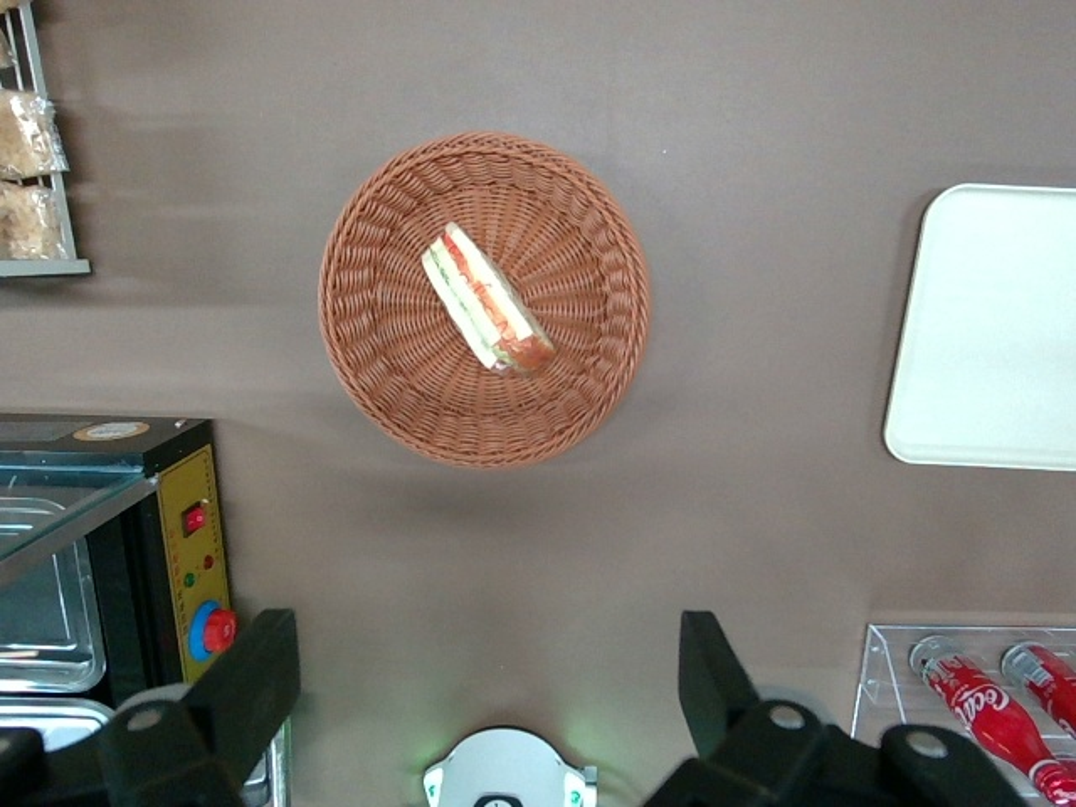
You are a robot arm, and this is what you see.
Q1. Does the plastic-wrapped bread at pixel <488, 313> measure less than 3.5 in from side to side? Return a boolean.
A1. true

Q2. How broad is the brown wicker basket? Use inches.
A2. 11.3 in

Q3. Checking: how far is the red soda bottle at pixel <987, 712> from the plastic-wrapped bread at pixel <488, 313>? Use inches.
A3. 23.6 in

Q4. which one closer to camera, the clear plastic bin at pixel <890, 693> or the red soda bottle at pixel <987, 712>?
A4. the red soda bottle

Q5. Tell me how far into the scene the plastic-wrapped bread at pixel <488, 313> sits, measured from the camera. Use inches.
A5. 20.5 in

